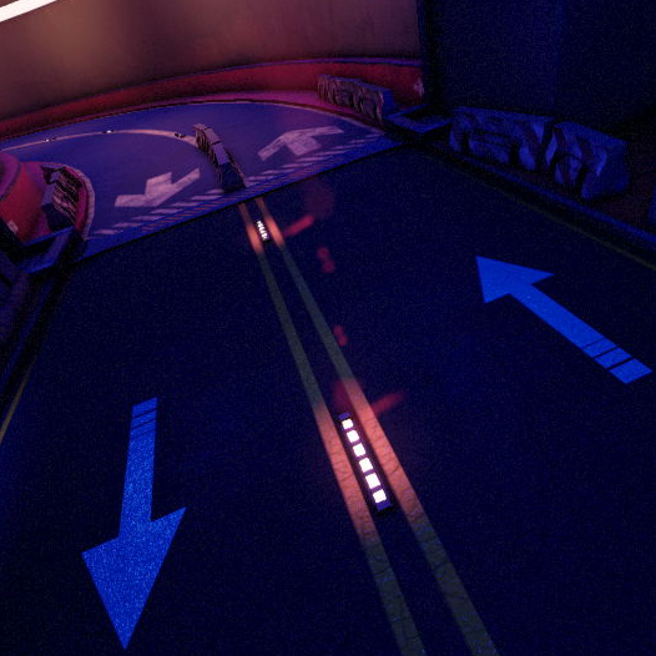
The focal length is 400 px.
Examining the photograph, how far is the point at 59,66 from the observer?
1276 inches

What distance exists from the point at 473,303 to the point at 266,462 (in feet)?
11.6

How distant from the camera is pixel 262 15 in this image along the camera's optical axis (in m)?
20.1

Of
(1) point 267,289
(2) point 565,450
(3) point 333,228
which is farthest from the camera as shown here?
(3) point 333,228

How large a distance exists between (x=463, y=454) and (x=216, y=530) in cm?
264

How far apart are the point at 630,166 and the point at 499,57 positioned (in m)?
3.67

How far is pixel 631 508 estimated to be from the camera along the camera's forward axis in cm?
345

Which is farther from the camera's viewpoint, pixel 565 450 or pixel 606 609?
pixel 565 450

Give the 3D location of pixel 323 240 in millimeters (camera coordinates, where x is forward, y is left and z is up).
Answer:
(8110, 85, 1834)

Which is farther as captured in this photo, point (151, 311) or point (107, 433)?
point (151, 311)

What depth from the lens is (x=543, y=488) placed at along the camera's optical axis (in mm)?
3738

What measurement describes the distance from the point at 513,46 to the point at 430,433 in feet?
26.9

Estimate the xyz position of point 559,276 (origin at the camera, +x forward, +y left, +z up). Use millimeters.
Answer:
(5681, -3350, 766)

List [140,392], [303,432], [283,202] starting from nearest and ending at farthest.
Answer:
[303,432] → [140,392] → [283,202]

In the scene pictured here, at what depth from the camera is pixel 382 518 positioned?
3910 mm

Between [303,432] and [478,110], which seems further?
[478,110]

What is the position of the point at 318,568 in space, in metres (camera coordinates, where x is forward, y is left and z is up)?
(3.74, 0.08, -2.14)

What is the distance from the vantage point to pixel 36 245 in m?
11.0

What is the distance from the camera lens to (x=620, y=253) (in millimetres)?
5707

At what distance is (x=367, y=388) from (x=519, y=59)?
25.1 ft

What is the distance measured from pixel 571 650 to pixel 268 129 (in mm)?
17389

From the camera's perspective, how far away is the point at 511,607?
3196 mm

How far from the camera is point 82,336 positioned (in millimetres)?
7620
